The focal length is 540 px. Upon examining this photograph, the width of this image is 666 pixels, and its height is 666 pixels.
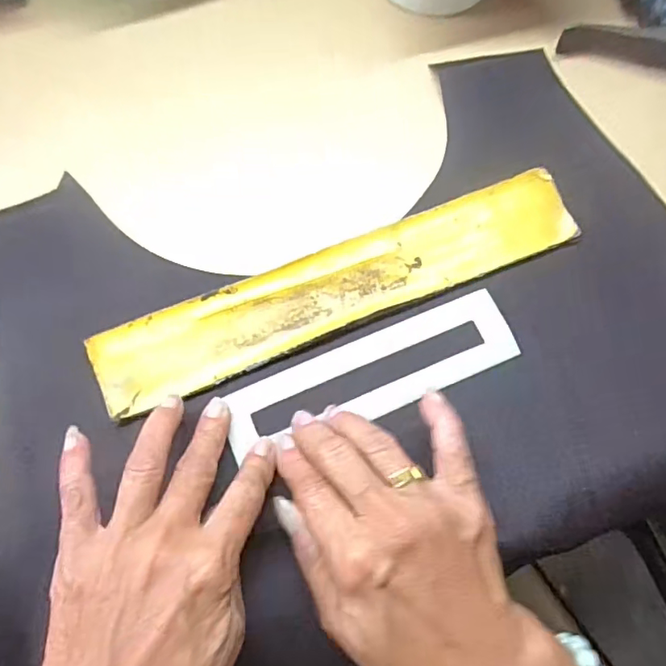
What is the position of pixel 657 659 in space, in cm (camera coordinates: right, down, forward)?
(55.9, 56.2, 92.5)

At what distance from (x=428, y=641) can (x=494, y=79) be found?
0.314 meters

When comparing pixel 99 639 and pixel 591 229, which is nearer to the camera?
pixel 99 639

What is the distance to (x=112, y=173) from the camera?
314 millimetres

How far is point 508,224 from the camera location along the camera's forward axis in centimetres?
30.2

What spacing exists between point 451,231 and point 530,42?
14.9 cm

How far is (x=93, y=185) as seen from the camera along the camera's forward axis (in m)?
0.308

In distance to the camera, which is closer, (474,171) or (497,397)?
(497,397)

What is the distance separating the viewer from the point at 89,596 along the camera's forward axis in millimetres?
193

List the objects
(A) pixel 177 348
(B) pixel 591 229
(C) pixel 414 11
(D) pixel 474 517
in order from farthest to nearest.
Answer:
(C) pixel 414 11 > (B) pixel 591 229 > (A) pixel 177 348 > (D) pixel 474 517

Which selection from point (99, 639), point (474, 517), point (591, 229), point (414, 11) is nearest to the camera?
point (99, 639)

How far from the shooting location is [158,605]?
19.0cm

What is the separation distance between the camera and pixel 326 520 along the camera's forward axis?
0.720 feet

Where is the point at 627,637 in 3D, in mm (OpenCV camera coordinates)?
(528, 545, 962)

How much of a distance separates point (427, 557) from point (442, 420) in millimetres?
60

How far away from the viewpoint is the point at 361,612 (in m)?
0.203

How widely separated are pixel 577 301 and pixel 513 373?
5.7 centimetres

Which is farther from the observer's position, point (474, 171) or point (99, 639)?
point (474, 171)

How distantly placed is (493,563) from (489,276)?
0.489 feet

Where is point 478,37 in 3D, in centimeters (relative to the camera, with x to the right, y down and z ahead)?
(9.3, -18.9, 34.3)

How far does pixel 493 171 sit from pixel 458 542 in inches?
8.37

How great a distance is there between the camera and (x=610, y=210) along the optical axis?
0.313 meters

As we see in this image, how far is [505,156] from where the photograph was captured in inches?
12.74
